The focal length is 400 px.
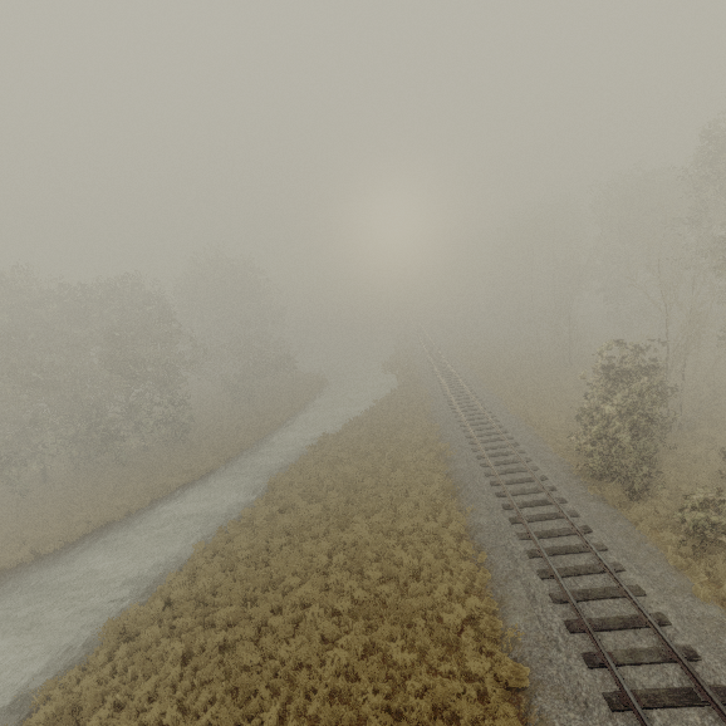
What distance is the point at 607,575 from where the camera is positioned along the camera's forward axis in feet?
40.9

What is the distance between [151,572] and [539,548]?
16222mm

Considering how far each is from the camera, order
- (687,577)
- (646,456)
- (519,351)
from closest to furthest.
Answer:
(687,577), (646,456), (519,351)

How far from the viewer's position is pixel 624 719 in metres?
8.65

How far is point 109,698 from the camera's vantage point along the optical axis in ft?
36.8

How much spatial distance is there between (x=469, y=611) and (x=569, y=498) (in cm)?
709

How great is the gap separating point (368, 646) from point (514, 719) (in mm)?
4350

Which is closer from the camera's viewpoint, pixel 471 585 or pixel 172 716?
pixel 172 716

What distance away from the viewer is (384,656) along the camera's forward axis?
11.7m

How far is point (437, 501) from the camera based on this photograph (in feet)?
60.2

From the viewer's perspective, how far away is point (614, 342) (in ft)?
60.0

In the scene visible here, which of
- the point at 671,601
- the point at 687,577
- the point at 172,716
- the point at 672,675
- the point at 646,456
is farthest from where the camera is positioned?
the point at 646,456

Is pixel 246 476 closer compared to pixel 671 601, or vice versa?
pixel 671 601

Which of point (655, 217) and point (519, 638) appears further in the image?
point (655, 217)

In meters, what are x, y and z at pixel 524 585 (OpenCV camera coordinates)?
(5.01, 6.94, 12.74)

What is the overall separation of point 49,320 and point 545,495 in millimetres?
32935

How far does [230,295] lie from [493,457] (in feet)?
112

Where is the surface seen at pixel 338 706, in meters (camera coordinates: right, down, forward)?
(-0.65, 8.93, 10.51)

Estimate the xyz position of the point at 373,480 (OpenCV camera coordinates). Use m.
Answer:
(0.55, 6.29, 21.57)

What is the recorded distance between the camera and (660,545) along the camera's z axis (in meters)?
14.0

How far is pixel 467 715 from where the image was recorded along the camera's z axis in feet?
31.2
